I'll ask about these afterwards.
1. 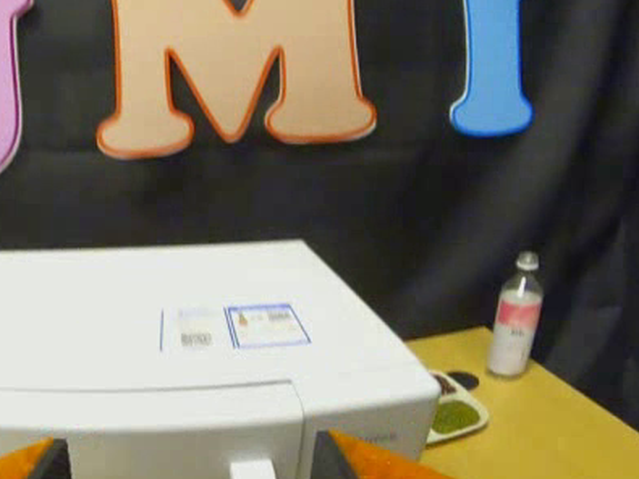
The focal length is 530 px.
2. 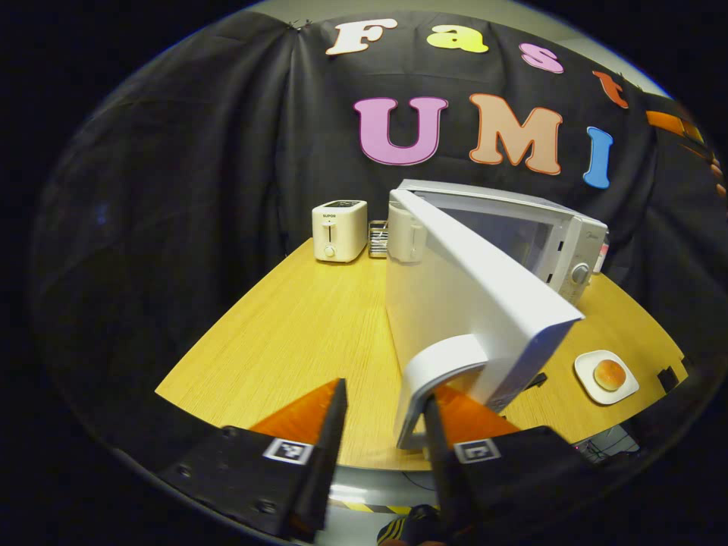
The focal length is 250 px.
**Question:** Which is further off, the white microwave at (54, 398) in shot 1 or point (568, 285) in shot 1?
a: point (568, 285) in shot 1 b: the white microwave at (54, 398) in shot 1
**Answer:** a: point (568, 285) in shot 1

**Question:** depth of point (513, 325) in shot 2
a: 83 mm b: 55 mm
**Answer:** a: 83 mm

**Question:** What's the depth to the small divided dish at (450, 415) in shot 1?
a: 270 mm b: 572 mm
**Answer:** b: 572 mm

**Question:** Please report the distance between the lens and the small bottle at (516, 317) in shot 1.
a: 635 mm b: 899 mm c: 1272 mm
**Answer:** a: 635 mm

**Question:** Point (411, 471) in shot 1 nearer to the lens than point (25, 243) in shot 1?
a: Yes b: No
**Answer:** a: Yes

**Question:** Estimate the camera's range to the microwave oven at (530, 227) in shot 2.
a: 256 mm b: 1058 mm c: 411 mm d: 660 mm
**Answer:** c: 411 mm

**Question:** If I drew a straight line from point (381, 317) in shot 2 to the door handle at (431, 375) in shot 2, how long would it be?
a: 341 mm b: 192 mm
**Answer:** a: 341 mm

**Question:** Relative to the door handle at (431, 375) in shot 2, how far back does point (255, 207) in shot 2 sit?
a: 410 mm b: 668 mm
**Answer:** b: 668 mm

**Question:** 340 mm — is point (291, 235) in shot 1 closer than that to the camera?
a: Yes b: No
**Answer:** b: No

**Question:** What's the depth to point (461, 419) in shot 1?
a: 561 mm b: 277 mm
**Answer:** a: 561 mm

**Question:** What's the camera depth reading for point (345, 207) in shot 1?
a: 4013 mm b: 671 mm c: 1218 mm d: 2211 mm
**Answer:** b: 671 mm

